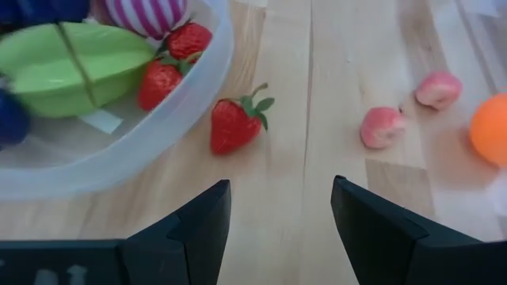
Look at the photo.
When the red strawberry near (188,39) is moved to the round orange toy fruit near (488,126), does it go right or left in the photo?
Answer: Right
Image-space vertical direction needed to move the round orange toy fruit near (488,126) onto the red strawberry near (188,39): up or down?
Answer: Up
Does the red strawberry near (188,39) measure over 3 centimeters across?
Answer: No
